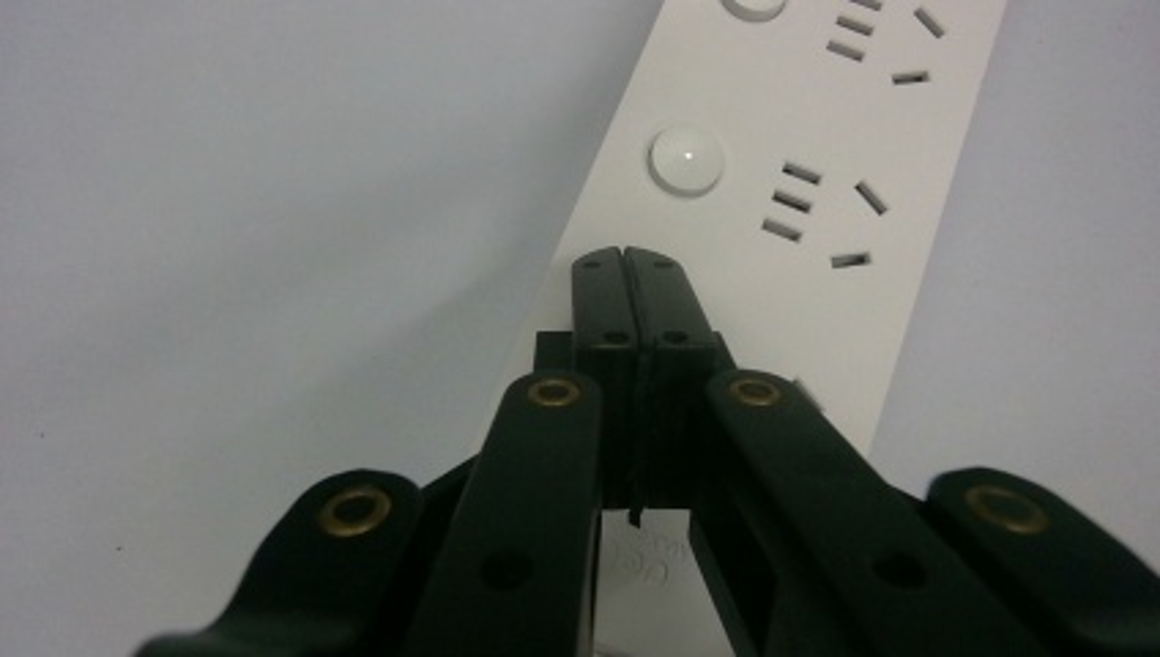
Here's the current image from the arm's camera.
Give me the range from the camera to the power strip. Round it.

12 centimeters

